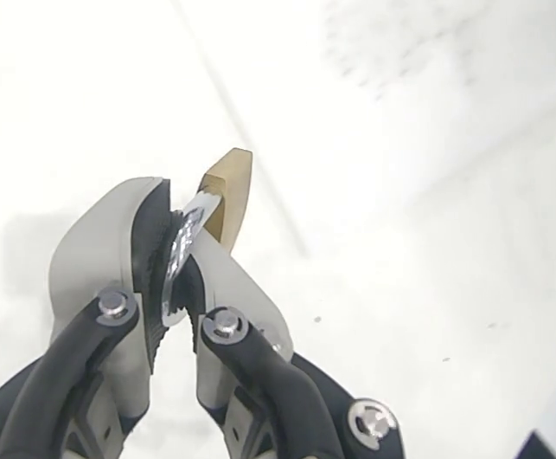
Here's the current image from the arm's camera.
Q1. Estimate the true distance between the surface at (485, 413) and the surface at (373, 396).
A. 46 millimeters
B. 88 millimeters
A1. B

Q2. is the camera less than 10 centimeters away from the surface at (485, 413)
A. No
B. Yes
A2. A

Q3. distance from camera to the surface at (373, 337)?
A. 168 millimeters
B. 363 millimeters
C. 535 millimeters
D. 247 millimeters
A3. D

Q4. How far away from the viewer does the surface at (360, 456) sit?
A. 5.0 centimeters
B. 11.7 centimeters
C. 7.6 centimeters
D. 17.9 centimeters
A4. C

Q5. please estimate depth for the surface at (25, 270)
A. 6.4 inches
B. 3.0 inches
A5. A

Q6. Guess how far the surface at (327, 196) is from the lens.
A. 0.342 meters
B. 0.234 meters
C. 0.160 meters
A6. B

